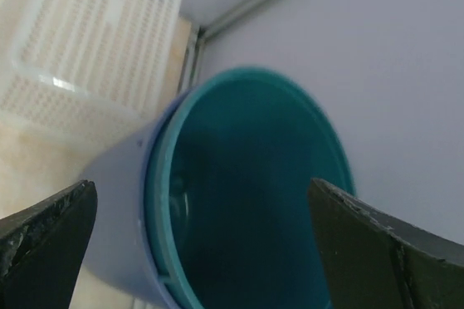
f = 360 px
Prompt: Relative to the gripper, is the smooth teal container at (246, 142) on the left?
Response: No

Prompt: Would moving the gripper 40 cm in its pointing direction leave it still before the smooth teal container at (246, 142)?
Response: No

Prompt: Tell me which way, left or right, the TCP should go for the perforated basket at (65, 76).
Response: It's left for the perforated basket at (65, 76).

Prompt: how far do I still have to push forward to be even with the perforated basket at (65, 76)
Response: 25.3 cm ahead.

